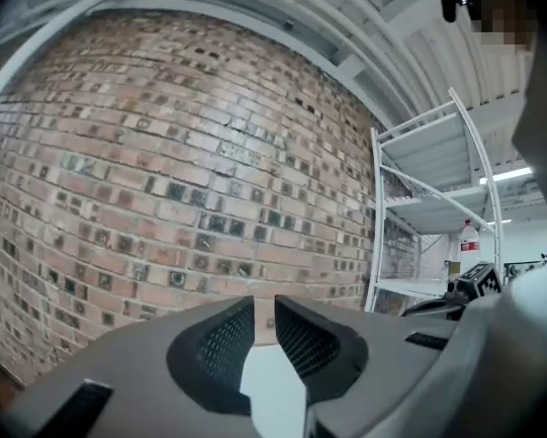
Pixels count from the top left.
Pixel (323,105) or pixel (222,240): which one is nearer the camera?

Pixel (222,240).

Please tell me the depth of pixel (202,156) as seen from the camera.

440mm.

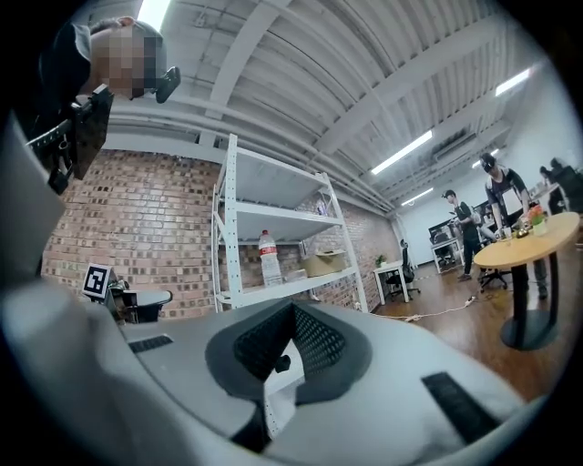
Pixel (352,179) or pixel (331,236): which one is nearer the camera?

Pixel (331,236).

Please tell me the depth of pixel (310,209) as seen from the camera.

2086mm.

